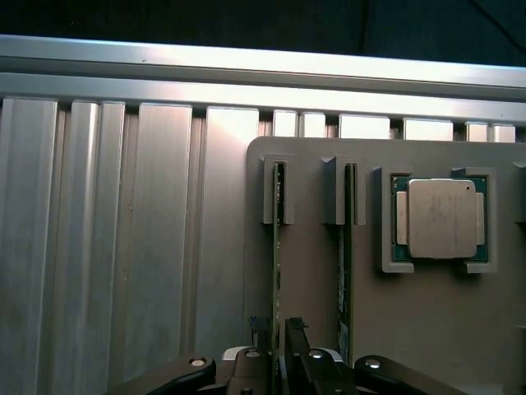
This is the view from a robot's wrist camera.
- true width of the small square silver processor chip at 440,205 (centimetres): 4
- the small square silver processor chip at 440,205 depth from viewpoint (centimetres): 17
